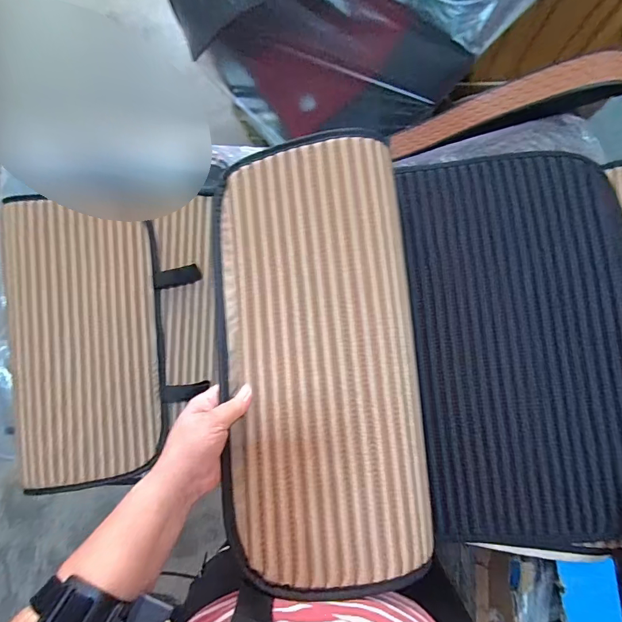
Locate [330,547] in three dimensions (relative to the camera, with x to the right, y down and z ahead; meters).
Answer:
(0.018, 0.218, 0.361)

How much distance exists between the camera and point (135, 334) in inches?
24.51

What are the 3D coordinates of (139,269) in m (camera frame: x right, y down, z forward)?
(-0.276, -0.067, 0.633)

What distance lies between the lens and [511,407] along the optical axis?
17.79 inches

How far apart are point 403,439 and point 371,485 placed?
53mm

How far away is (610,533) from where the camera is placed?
0.430 m

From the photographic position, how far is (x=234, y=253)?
0.439 meters

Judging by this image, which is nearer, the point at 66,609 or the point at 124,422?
the point at 66,609

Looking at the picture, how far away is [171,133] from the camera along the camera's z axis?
1444 millimetres

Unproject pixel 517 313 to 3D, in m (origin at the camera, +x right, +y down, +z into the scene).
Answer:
(0.246, 0.002, 0.468)

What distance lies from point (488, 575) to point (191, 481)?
69.9cm

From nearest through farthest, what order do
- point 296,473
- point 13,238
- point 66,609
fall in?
point 66,609 < point 296,473 < point 13,238

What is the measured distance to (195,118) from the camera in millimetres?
1434

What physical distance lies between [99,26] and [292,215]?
1.427m

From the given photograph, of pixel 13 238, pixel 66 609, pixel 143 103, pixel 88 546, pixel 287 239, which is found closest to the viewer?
pixel 66 609

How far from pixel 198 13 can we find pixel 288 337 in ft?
2.834

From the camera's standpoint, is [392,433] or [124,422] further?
[124,422]

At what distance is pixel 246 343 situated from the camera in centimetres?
41.5

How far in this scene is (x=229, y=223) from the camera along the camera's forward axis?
0.445 m

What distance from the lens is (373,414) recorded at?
1.258 ft

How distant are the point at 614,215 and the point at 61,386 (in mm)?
780

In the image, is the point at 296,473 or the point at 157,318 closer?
the point at 296,473

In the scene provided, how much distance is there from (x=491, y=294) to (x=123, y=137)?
1436 mm
